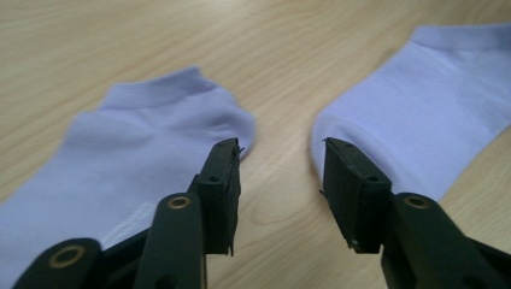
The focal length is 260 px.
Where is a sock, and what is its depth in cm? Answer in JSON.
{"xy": [423, 114], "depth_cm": 17.0}
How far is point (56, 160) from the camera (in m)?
0.147
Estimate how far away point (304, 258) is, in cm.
13.5
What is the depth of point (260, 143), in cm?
16.0
